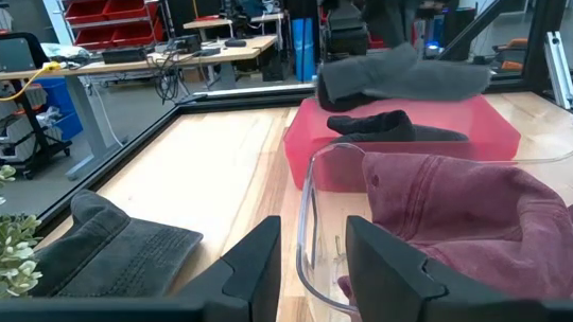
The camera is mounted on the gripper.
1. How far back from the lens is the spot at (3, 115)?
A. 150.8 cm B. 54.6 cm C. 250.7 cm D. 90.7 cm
C.
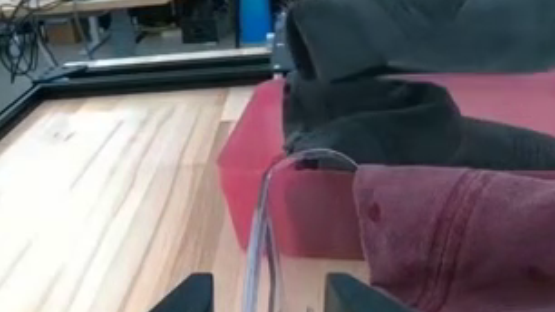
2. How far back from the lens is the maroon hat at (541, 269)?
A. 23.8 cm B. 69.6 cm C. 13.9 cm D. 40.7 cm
A.
